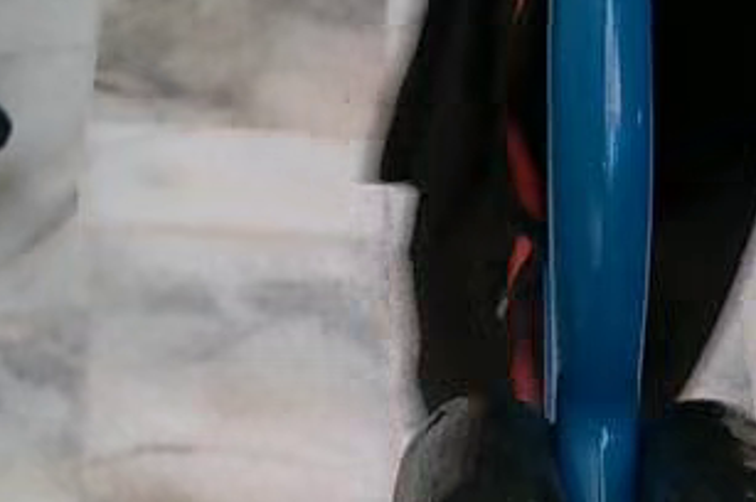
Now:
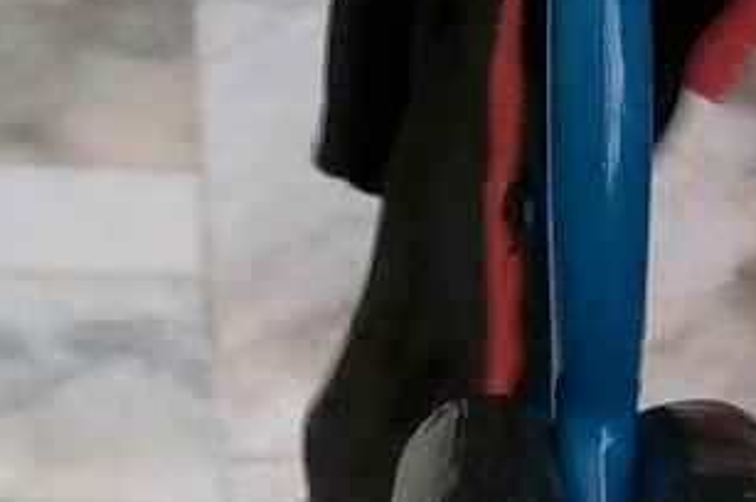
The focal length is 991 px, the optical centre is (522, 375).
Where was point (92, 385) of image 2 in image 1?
[273, 342]
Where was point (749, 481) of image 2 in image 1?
on the gripper
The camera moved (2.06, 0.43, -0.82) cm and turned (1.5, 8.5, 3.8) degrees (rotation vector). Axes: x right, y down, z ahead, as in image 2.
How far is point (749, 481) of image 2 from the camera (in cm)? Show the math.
In image 1: it moves with the camera, so can't triangulate
Depth ≈ 7.3 cm
